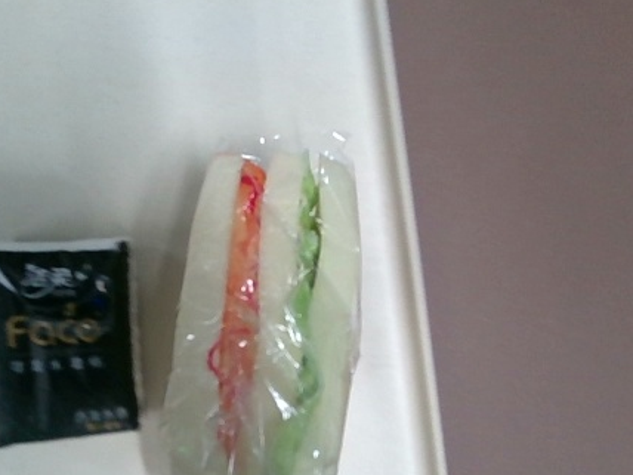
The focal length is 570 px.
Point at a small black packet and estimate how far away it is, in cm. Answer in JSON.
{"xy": [55, 299], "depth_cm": 20.4}
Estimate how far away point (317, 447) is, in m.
0.12
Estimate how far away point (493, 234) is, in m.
0.27
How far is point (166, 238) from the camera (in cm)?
23.7
